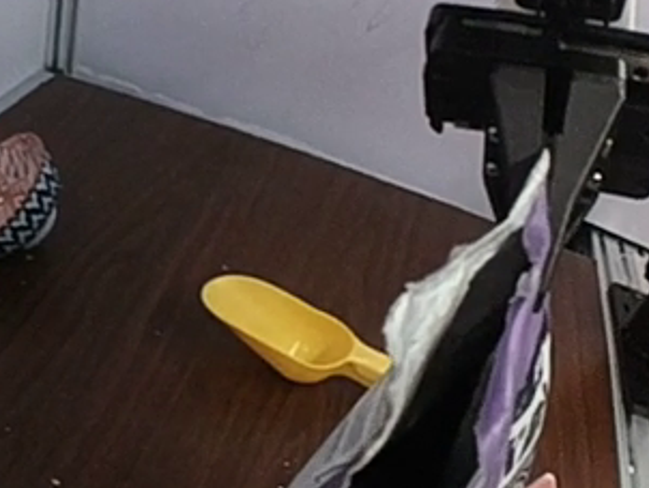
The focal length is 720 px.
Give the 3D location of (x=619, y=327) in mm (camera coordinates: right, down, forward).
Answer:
(314, 86, 724)

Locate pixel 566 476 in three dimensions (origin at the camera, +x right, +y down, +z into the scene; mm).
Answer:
(201, 187, 551)

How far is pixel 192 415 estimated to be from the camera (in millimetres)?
503

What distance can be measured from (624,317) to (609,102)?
1.868 feet

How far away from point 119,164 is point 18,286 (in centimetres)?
21.7

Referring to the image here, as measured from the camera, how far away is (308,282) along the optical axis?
0.659 m

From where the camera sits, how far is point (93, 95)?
2.730 ft

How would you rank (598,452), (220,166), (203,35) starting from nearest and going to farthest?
(598,452) → (220,166) → (203,35)

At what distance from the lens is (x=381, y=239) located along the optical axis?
0.745 metres

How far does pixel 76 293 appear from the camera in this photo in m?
0.566

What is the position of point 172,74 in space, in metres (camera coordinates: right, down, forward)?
(-0.190, -0.217, 0.890)

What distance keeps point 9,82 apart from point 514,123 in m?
0.740

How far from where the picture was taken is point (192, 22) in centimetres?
84.9

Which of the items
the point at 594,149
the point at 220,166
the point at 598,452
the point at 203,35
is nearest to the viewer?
the point at 594,149

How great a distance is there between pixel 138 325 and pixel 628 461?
43.7 centimetres

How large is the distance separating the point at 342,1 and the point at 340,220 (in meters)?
0.257

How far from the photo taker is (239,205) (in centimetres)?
72.7

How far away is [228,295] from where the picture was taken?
0.538 m

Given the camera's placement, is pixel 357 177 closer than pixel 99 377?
No

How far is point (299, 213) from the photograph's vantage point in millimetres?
741

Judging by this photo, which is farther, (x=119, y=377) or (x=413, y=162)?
(x=413, y=162)

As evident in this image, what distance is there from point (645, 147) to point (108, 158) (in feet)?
1.934
